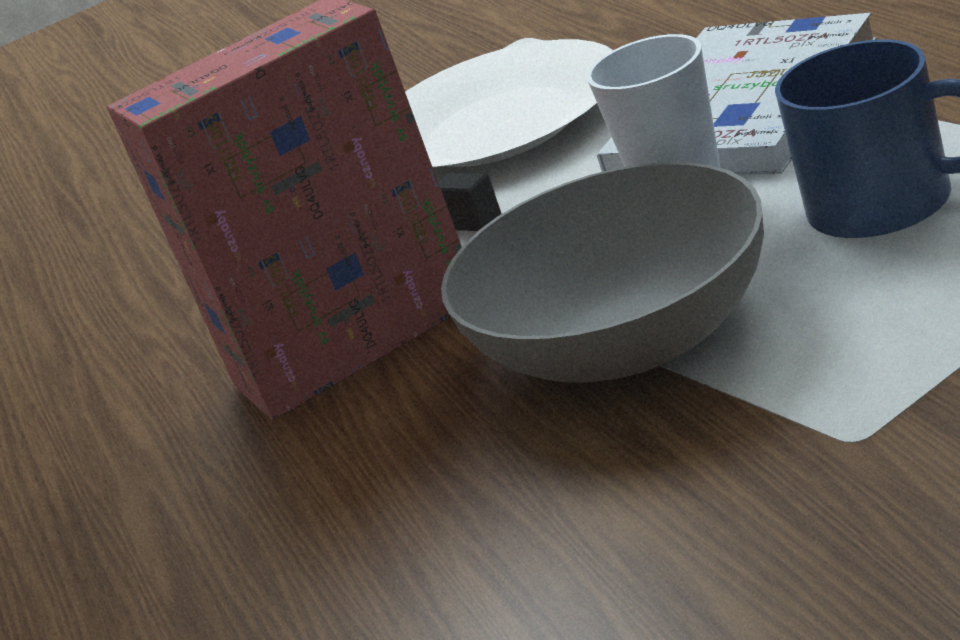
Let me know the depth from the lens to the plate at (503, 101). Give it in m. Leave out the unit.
1.370
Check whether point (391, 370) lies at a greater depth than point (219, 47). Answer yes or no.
No.
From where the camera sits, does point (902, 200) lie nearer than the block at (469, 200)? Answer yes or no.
Yes.
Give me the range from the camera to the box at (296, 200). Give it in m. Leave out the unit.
1.026
